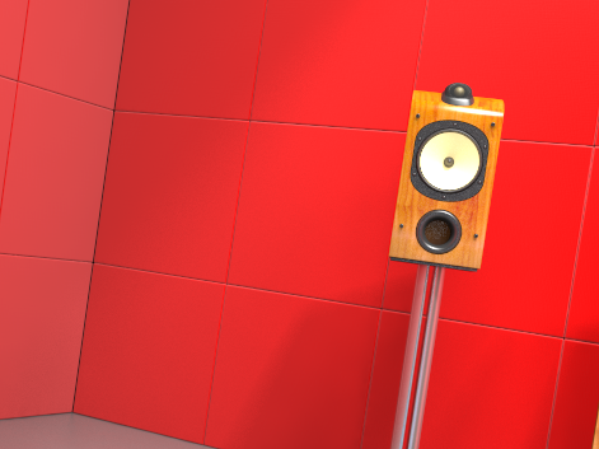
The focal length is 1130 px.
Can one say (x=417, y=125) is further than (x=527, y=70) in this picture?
No

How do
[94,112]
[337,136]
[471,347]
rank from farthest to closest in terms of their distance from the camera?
1. [94,112]
2. [337,136]
3. [471,347]

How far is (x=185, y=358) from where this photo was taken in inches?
137

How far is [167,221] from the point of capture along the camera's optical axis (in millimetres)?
3535

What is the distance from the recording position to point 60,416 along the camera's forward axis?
139 inches

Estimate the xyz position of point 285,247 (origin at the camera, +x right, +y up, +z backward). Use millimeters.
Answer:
(-43, -68, -3358)

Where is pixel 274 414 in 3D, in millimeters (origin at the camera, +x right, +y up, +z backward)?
(-75, -560, -3327)

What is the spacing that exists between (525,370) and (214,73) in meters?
1.30

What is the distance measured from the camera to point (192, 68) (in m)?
3.54

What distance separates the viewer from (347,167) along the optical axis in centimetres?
330

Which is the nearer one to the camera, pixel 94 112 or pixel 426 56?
pixel 426 56

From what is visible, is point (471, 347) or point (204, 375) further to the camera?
point (204, 375)

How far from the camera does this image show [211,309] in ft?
11.3

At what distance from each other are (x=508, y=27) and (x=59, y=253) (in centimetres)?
147

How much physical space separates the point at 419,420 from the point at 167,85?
4.82 ft

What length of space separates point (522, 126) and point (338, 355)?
0.80 metres

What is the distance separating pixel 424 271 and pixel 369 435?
29.4 inches

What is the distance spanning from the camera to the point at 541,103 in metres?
3.09

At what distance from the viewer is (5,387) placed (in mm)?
3297

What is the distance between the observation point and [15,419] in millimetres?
3350

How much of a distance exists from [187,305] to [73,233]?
0.43 metres

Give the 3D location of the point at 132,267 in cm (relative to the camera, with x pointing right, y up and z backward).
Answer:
(-53, -14, -357)

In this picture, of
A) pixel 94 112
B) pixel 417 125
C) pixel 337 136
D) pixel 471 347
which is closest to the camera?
pixel 417 125
